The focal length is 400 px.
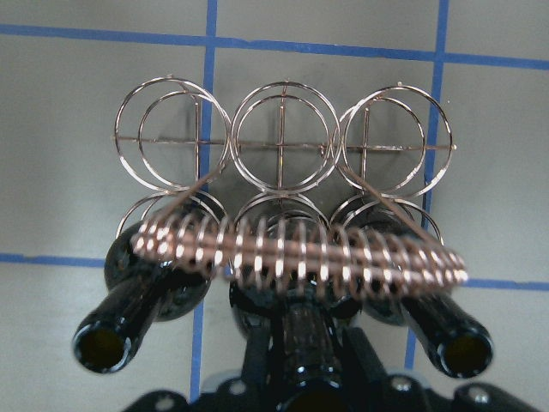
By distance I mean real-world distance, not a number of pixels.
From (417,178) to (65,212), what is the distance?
1.229 feet

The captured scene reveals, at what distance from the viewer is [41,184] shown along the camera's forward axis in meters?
0.415

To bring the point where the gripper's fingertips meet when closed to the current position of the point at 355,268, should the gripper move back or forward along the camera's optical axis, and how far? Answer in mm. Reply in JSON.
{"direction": "back", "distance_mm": 53}

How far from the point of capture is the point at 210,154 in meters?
0.414

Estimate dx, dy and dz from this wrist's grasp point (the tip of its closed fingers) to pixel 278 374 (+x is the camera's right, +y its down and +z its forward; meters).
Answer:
(-0.011, -0.007, -0.037)

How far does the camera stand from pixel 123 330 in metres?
0.173

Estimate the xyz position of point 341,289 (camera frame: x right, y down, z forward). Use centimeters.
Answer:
(3.0, 4.2, 19.4)

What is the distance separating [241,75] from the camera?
0.406m

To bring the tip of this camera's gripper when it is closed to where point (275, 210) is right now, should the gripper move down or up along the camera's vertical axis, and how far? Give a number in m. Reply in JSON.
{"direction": "up", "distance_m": 0.053}

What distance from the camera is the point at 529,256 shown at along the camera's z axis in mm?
432

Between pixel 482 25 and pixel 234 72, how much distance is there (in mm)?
259

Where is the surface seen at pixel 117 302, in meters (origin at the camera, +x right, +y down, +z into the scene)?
(-0.077, 0.047, 0.186)

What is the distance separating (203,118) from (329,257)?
0.335 metres

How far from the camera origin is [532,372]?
1.469 feet

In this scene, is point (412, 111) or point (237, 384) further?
point (412, 111)

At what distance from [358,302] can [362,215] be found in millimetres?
127

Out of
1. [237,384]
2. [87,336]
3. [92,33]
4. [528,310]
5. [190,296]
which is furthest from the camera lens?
[528,310]

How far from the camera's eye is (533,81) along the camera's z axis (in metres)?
0.412

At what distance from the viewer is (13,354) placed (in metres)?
0.434

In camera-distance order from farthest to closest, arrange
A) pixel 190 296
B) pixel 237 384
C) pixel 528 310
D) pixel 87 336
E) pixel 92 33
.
pixel 528 310 → pixel 92 33 → pixel 190 296 → pixel 87 336 → pixel 237 384

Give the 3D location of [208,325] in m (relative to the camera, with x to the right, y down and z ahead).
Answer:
(-0.078, 0.134, 0.434)

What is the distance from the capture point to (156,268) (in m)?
0.233

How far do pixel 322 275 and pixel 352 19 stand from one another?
1.207ft

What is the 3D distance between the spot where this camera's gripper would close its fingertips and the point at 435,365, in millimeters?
68

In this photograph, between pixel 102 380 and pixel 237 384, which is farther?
pixel 102 380

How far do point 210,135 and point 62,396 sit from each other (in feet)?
1.103

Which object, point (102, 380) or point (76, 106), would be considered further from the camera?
point (102, 380)
